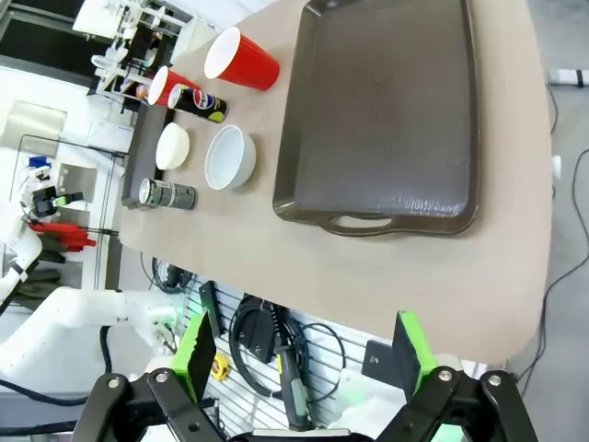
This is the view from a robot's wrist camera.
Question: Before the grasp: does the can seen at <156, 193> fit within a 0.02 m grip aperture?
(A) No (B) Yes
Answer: (A)

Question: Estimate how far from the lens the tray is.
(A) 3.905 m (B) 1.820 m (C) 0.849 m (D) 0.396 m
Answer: (D)

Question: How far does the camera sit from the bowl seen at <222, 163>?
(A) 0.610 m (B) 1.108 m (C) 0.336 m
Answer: (A)

